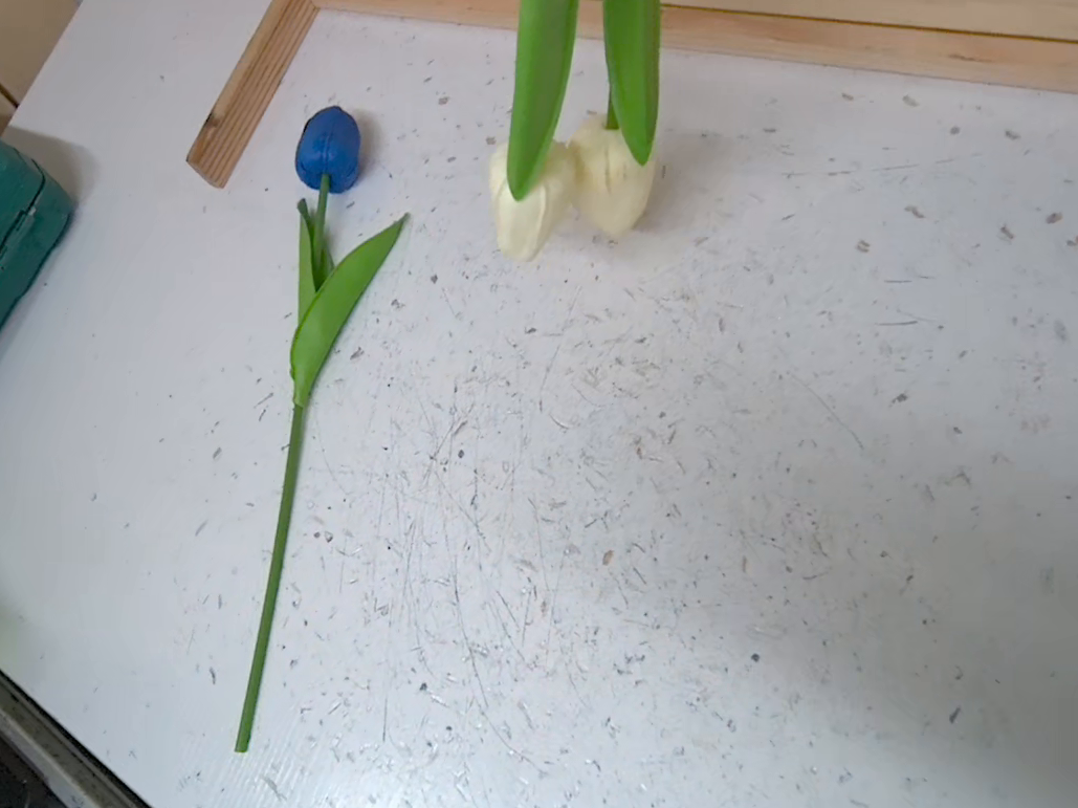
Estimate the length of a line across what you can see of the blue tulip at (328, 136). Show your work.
Real size ≈ 4.1 cm
Edge pixels: (327, 182), (330, 106)
Apparent size = √((330 − 327)² + (182 − 106)²) = 76 px
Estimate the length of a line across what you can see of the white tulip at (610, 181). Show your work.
Real size ≈ 4.2 cm
Edge pixels: (568, 147), (644, 209)
Apparent size = √((644 − 568)² + (209 − 147)²) = 98 px
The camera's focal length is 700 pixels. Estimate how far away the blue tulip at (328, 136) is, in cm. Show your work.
Depth = focal length × real size ÷ apparent size = 700 × 4.1 ÷ 76 = 37.8 cm
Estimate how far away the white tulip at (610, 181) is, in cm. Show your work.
Depth = focal length × real size ÷ apparent size = 700 × 4.2 ÷ 98 = 30.0 cm
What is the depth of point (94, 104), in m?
0.521
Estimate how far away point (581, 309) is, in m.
0.339
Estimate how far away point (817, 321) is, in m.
0.300
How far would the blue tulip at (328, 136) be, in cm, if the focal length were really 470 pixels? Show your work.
Depth = focal length × real size ÷ apparent size = 470 × 4.1 ÷ 76 = 25.4 cm
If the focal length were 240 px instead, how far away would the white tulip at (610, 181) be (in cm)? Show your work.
Depth = focal length × real size ÷ apparent size = 240 × 4.2 ÷ 98 = 10.3 cm
